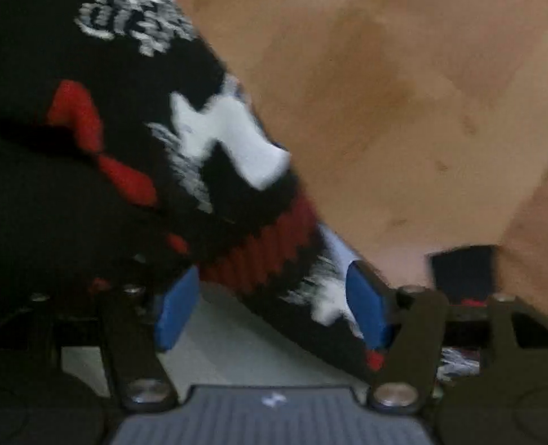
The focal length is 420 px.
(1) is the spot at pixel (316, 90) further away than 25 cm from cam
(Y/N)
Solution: Y
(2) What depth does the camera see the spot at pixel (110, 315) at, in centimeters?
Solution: approx. 8.2 cm
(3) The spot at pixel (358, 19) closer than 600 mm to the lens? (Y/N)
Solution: Y
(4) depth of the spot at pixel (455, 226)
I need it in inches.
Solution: approx. 15.5 in
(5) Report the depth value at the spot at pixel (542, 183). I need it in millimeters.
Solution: approx. 347 mm
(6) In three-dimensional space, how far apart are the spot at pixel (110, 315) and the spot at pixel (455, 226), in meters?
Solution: approx. 0.379 m
